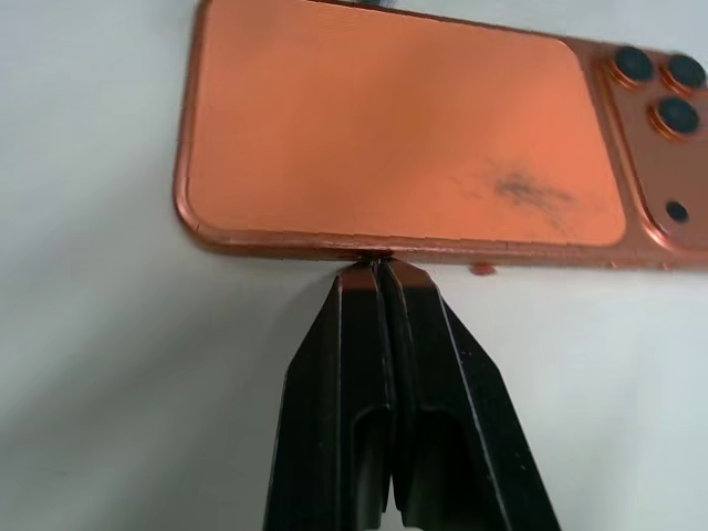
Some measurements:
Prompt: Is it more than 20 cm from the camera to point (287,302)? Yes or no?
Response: No.

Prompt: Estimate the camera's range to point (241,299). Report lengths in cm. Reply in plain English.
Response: The distance between the lens and point (241,299) is 9.8 cm.

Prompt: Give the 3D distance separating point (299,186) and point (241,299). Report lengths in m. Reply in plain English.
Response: Measured in 3D, the distance from point (299,186) to point (241,299) is 0.028 m.

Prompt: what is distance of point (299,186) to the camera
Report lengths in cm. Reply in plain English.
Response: The range from the camera to point (299,186) is 9.7 cm.

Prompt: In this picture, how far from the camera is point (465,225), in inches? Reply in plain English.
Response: Point (465,225) is at a depth of 4.0 in.

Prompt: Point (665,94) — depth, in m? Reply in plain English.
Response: Point (665,94) is at a depth of 0.126 m.

